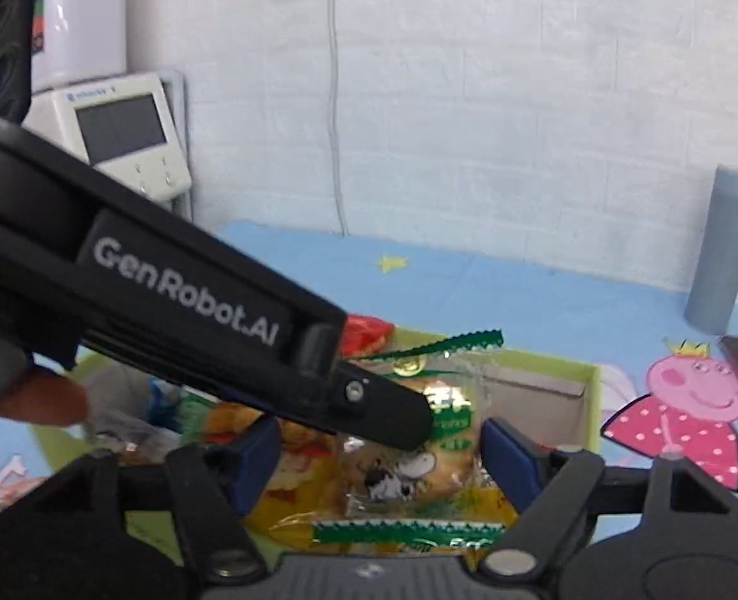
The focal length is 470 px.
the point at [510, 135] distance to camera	56.6 cm
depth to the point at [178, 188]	75.3 cm
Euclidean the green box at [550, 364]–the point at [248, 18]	68.2 cm
